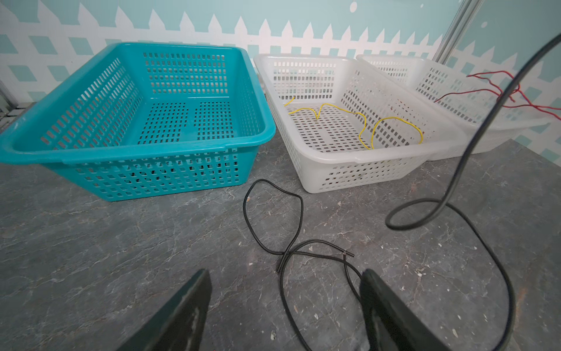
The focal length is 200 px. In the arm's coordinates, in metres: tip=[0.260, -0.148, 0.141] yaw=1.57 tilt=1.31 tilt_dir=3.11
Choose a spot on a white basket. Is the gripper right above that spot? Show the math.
White basket: at (391, 154)
Where the gripper would land: (267, 342)
Gap right in the picture ~ 0.132 m
Gap up in the picture ~ 0.143 m
Picture right, in the arm's axes = (cos(yaw), sin(yaw)) = (cos(1.57), sin(1.57)) = (0.001, 1.000)
Picture up, in the arm's axes = (-sin(yaw), cos(yaw)) = (-1.000, 0.001)
Move = gap right * picture right + gap up * picture up = 0.132 * (0.001, 1.000) + 0.143 * (-1.000, 0.001) = (-0.143, 0.132) m
New position = tip + move = (0.260, -0.148) + (-0.143, 0.132) = (0.117, -0.016) m
Distance to move = sqrt((-0.143)**2 + 0.132**2) = 0.195 m
Lined up (within 0.02 m)? 0.195 >= 0.02, so no
